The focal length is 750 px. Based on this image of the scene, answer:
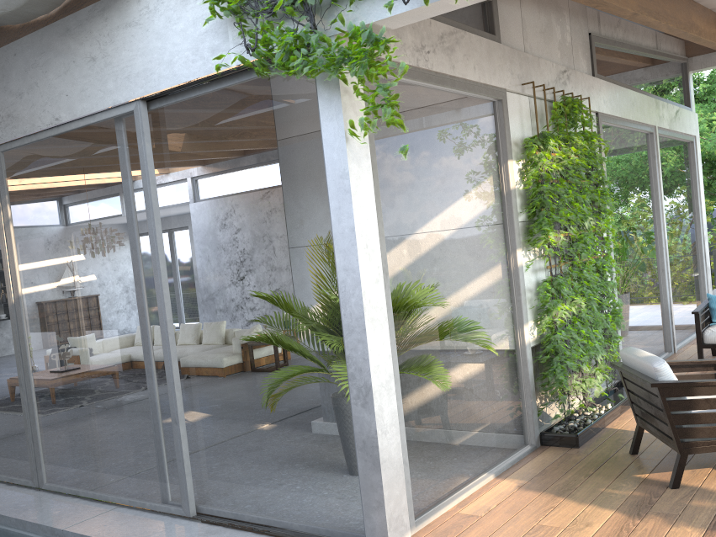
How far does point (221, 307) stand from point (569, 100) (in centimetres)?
330

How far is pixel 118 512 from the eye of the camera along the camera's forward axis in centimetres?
519

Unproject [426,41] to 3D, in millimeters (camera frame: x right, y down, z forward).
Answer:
(415, -1378, 4563)

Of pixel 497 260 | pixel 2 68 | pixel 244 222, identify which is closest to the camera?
pixel 244 222

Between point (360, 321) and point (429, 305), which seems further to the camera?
point (429, 305)

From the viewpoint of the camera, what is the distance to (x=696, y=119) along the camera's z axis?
1024cm

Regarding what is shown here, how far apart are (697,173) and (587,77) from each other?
165 inches

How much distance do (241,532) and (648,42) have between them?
725cm

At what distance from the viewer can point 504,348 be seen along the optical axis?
5256 millimetres

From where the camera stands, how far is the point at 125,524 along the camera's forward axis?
4907 mm

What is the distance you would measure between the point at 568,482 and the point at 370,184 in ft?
7.56

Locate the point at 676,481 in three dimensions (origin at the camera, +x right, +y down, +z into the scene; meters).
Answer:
(1.89, 1.26, 4.36)

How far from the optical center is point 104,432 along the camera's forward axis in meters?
5.38

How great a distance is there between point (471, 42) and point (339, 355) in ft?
7.76

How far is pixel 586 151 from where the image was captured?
250 inches

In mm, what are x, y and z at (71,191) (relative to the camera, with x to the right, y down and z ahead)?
(-2037, -546, 5354)

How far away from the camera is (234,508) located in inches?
187

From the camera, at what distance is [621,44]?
7.78 metres

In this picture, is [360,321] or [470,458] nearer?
[360,321]

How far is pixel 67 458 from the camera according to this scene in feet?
18.7

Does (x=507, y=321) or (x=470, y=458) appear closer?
(x=470, y=458)

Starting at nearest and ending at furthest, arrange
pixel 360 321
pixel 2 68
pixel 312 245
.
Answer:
pixel 360 321
pixel 312 245
pixel 2 68

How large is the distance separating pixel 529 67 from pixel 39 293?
4133 millimetres
